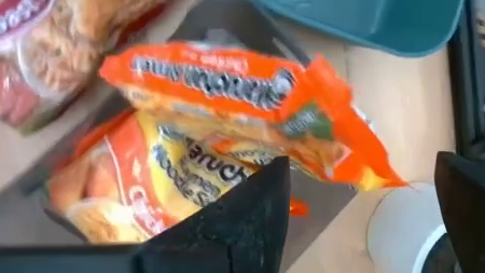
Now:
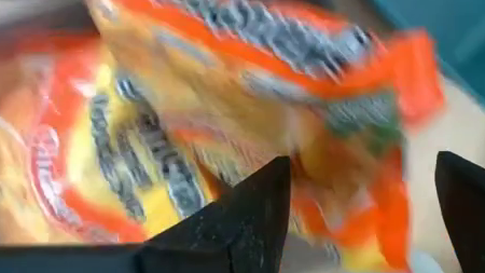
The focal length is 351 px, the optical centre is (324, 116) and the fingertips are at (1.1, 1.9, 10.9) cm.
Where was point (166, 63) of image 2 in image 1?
[185, 117]
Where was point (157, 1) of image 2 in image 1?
[164, 81]
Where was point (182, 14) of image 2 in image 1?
[184, 87]
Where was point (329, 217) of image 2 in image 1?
[326, 172]
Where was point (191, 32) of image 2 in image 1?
[192, 99]
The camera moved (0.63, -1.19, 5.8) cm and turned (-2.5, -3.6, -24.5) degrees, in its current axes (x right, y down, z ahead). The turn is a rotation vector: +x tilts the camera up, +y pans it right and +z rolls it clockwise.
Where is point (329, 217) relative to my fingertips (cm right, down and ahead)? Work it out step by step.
In image 1: (326, 172)
Lens distortion: small
Without the rotation = (326, 172) rotated by (2.5, 3.6, 24.5) degrees = (327, 157)
Shift in y = 157 - 217 = -60 px
Pixels from centre = 157 - 116 = 41 px
Depth = (focal length * move down - pixels from centre * move ahead) / shift = (351 * (-1.19) - 41 * 5.8) / (-60) = (-417.69 - 237.8) / (-60) = -655.49 / (-60) = 10.9 cm
Right of the camera = (x - centre x) * depth / focal length = (329 - 324) * 10.9 / 351 = 0.2 cm
Down from the camera = (y - centre y) * depth / focal length = (217 - 116) * 10.9 / 351 = 3.1 cm
Offset = (right, down, depth) - fingertips = (0.2, 3.1, 10.9) - (1.1, 1.9, 10.9) = (-0.9, 1.2, 0.0) cm
Between the fingers? maybe
